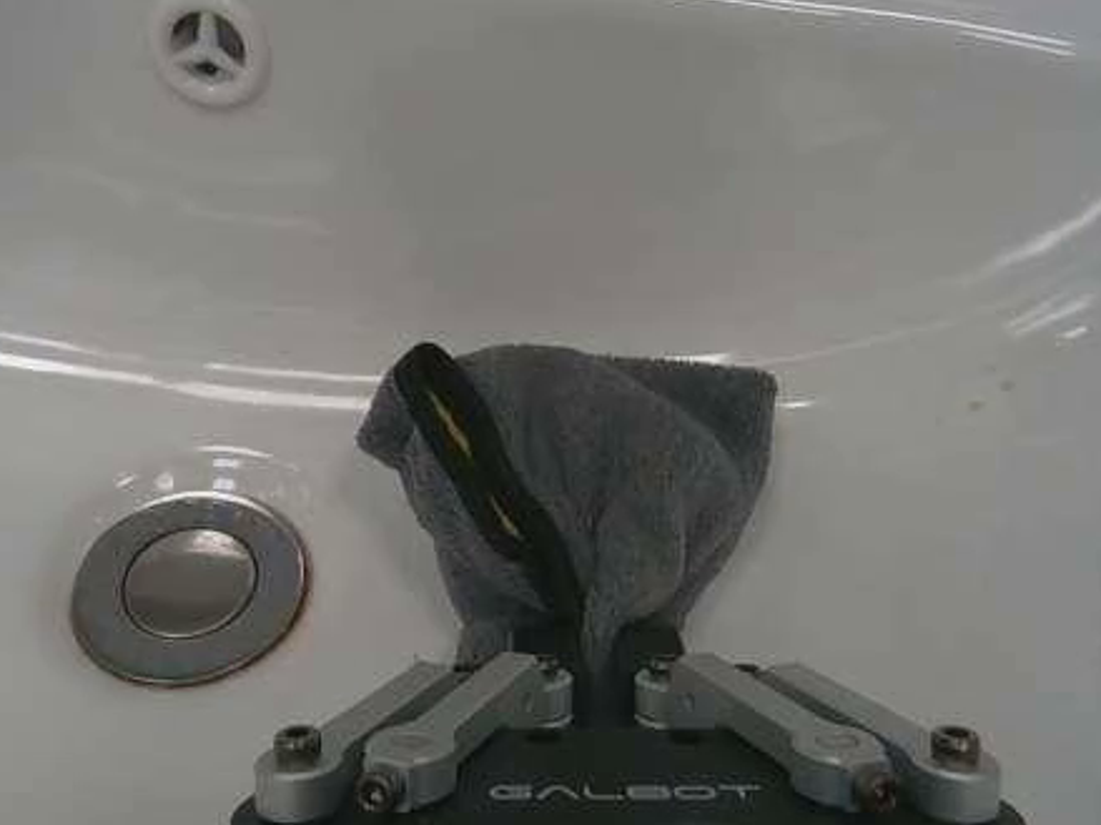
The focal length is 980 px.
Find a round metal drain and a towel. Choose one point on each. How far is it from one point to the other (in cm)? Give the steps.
Round metal drain: at (186, 588), depth ≈ 25.7 cm
Towel: at (593, 477), depth ≈ 19.6 cm
Difference in the image plane ≈ 10.9 cm
Depth difference = 25.7 − 19.6 = 6.1 cm
Total distance = √(difference in the image plane² + depth difference²) = √(10.9² + 6.1²) = 12.5 cm
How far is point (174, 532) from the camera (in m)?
0.267
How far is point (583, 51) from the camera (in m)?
0.236
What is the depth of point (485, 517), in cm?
18.8
